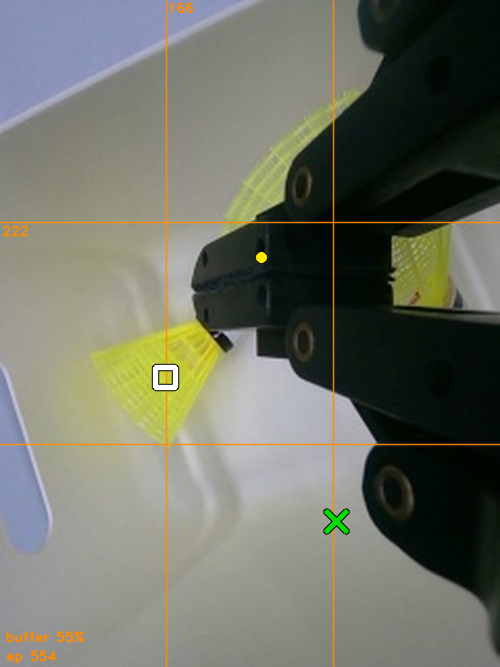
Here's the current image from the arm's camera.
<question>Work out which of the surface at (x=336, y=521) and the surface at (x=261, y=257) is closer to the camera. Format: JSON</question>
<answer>{"estimate": "surface at (x=261, y=257)"}</answer>
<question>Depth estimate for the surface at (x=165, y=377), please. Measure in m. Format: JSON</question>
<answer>{"estimate_m": 0.228}</answer>
